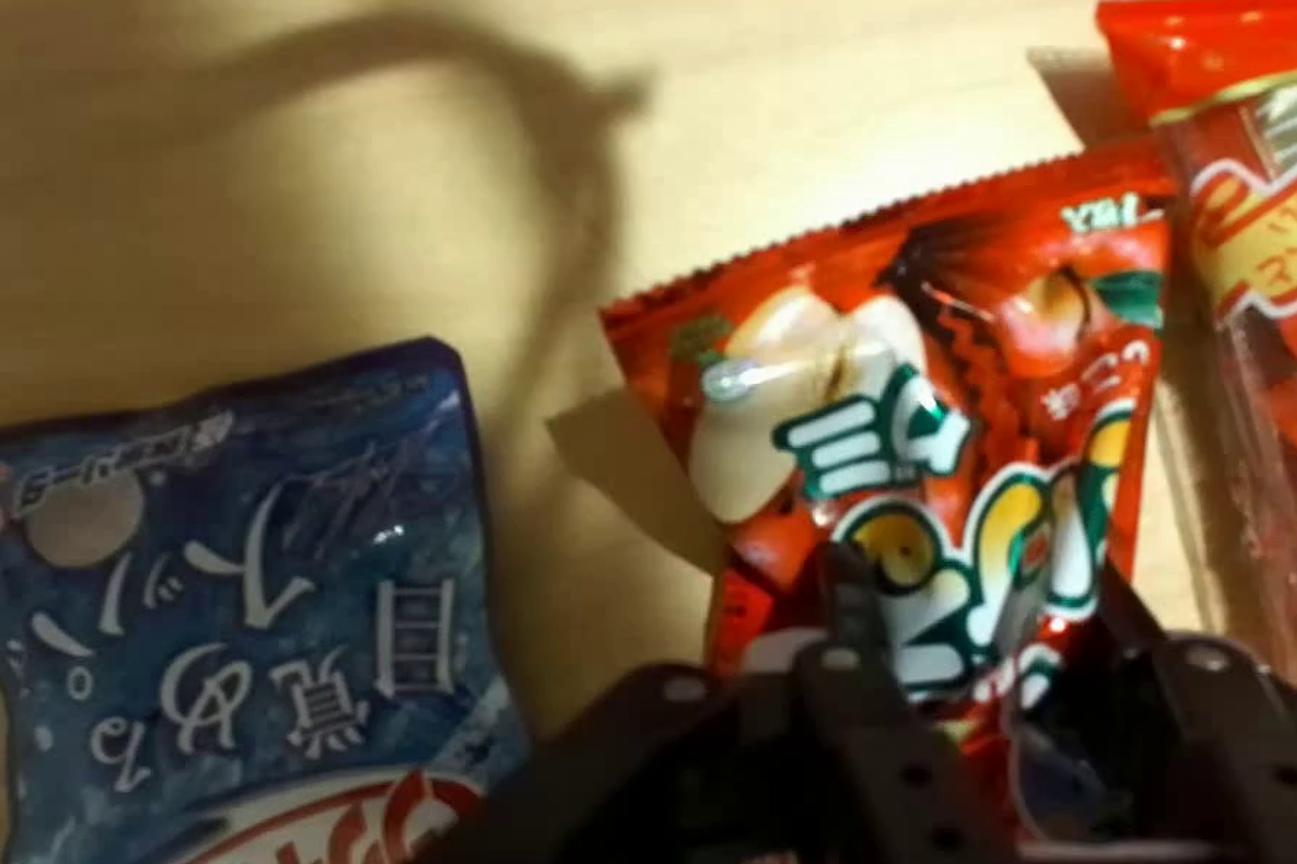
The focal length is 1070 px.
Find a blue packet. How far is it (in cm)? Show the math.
Position in the image: (245, 645)
Edges: (7, 743), (497, 662)
Size in the image = sqrt((497 - 7)^2 + (743 - 662)^2) = 497 px
Actual size ≈ 7.3 cm
Depth = focal length * actual size / size in the image = 1070 * 7.3 / 497 = 15.7 cm
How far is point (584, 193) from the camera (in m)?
0.182
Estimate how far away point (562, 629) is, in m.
0.177
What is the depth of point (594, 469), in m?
0.179
